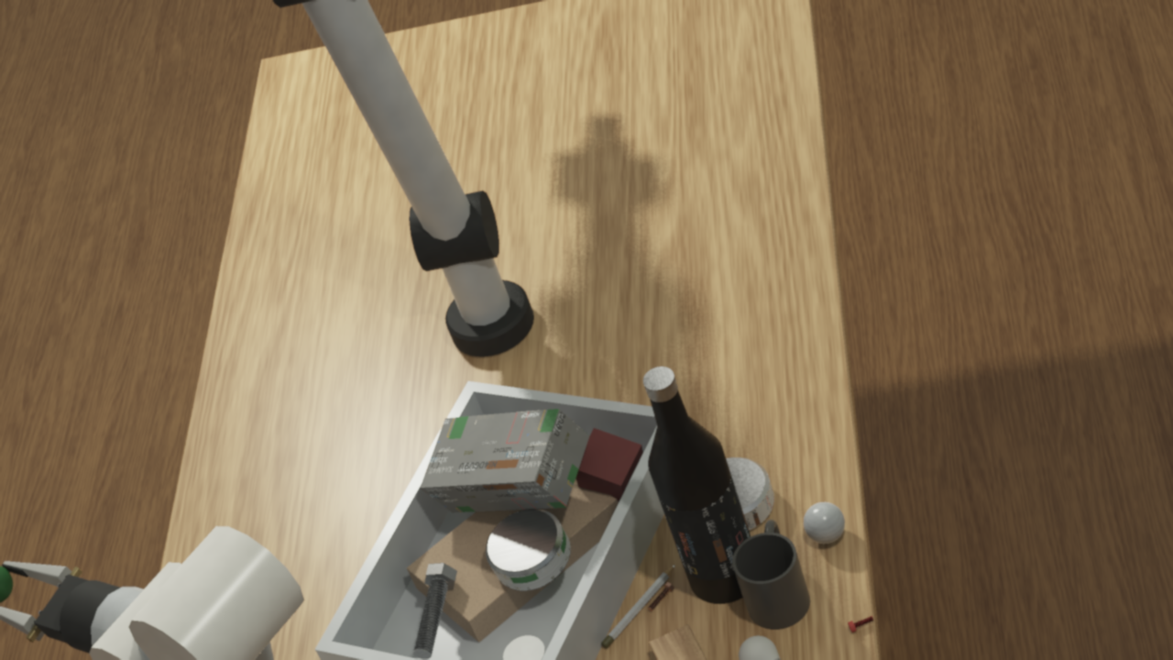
<question>Seen from the camera, which is farther off, the box seen at [505, 461] or the point at [281, 614]?</question>
<answer>the box seen at [505, 461]</answer>
<question>Depth reading at the pencil seen at [636, 608] (m)?</question>
<answer>roughly 2.23 metres</answer>
<question>Find the depth of the point at [764, 478]. I need it in m.</question>
<answer>roughly 2.28 metres</answer>
<question>Which is farther from the spot the photo was taken from, the point at [755, 549] or the point at [832, 82]?</question>
<answer>the point at [832, 82]</answer>
